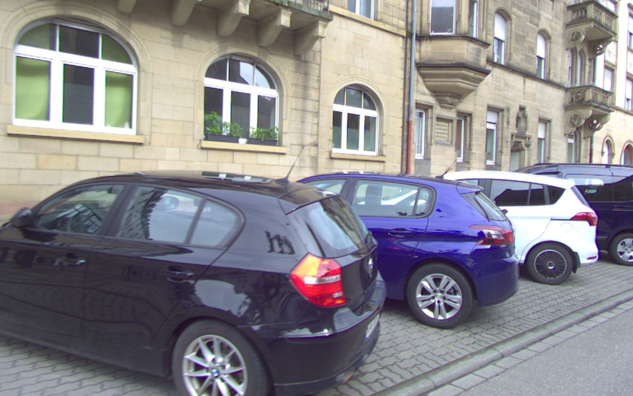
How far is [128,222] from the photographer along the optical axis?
2995 millimetres

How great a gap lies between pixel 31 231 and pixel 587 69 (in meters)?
25.5

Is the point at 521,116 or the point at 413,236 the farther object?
the point at 521,116

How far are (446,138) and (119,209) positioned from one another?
13.8 m

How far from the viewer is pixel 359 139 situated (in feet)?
41.5

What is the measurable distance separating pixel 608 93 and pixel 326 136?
55.8 ft

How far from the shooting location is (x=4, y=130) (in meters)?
6.65

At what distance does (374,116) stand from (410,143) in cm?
140

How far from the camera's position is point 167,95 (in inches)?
327

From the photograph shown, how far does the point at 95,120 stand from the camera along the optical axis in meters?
7.73

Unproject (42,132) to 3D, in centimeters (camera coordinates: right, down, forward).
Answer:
(-451, -103, 693)

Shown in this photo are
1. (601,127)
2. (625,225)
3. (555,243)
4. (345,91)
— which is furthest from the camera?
(601,127)

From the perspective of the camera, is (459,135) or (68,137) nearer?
(68,137)

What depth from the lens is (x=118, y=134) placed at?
7.73 m

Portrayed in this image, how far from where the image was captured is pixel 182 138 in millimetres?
8555

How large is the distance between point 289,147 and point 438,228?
20.5ft

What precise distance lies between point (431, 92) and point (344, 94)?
9.46 feet

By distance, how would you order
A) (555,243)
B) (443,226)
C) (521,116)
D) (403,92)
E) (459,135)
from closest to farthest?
(443,226)
(555,243)
(403,92)
(459,135)
(521,116)

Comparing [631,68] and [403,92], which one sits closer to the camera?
[403,92]

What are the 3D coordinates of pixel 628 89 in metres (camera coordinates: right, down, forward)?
(17.96, -6.03, 26.18)

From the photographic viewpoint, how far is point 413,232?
4536 millimetres

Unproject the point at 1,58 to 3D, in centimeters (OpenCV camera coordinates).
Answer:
(-496, -211, 657)

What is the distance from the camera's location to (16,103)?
7057 mm
